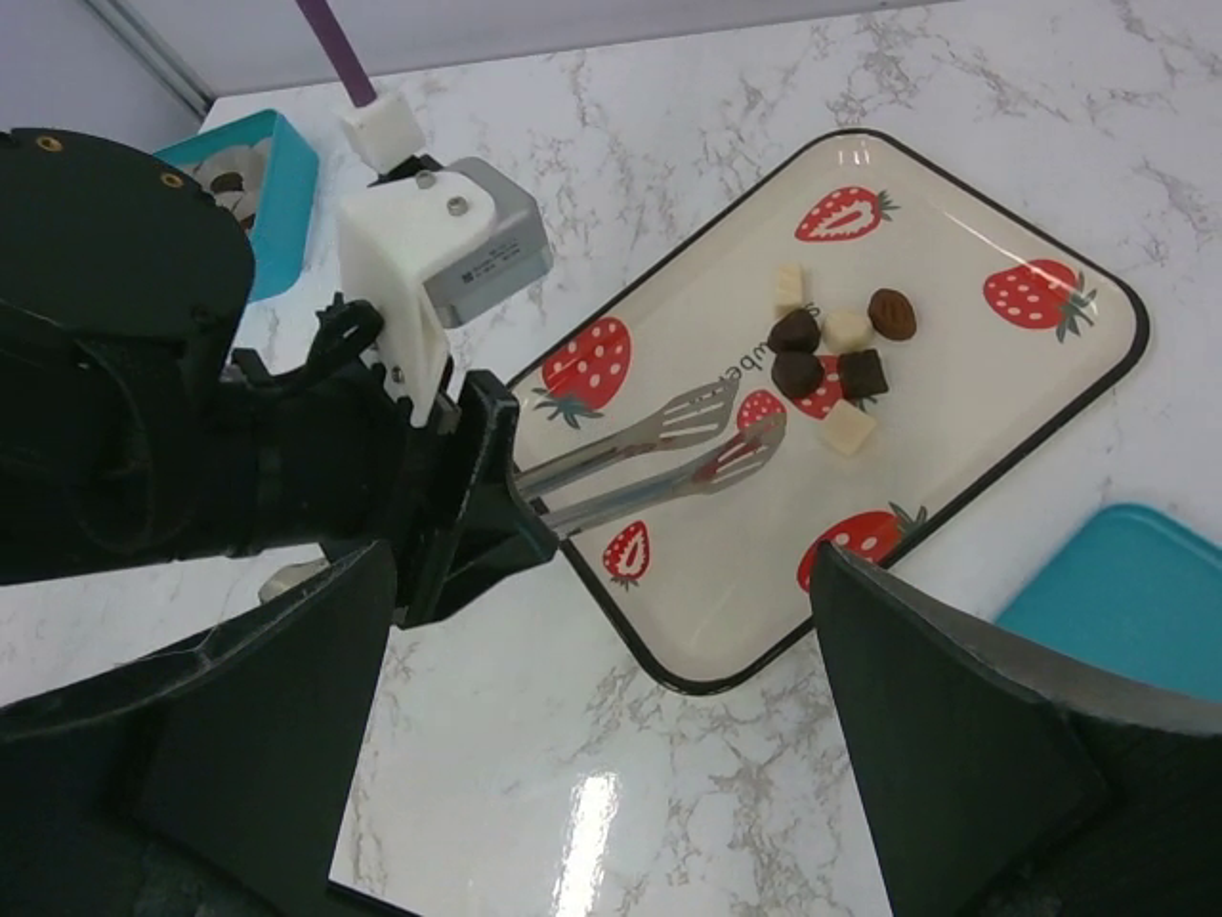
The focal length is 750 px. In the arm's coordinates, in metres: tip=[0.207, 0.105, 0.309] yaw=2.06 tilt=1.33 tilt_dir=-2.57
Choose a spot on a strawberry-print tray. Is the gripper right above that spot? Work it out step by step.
Strawberry-print tray: at (1028, 329)
Going straight down, the gripper lands at: (784, 726)
Offset right in the picture ≈ 0.171 m
Offset up in the picture ≈ 0.216 m
Picture right, in the arm's axes = (cos(yaw), sin(yaw)) = (cos(2.06), sin(2.06)) = (-0.470, 0.883)
Picture up, in the arm's axes = (-sin(yaw), cos(yaw)) = (-0.883, -0.470)
Move = offset right × picture right + offset up × picture up = 0.171 × (-0.470, 0.883) + 0.216 × (-0.883, -0.470) = (-0.271, 0.049) m
Goal = tip + move = (0.207, 0.105) + (-0.271, 0.049) = (-0.064, 0.154) m
Distance to move = √((-0.271)² + 0.049²) = 0.275 m
Lined up (within 0.02 m)? 0.275 ≥ 0.02, so no
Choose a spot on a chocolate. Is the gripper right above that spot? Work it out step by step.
Chocolate: at (795, 371)
Going straight down, the gripper lands at: (784, 726)
Offset right in the picture ≈ 0.033 m
Offset up in the picture ≈ 0.209 m
Picture right, in the arm's axes = (cos(yaw), sin(yaw)) = (cos(2.06), sin(2.06)) = (-0.470, 0.883)
Picture up, in the arm's axes = (-sin(yaw), cos(yaw)) = (-0.883, -0.470)
Move = offset right × picture right + offset up × picture up = 0.033 × (-0.470, 0.883) + 0.209 × (-0.883, -0.470) = (-0.200, -0.069) m
Goal = tip + move = (0.207, 0.105) + (-0.200, -0.069) = (0.007, 0.036) m
Distance to move = √((-0.200)² + (-0.069)²) = 0.212 m
Lined up (within 0.02 m)? 0.212 ≥ 0.02, so no
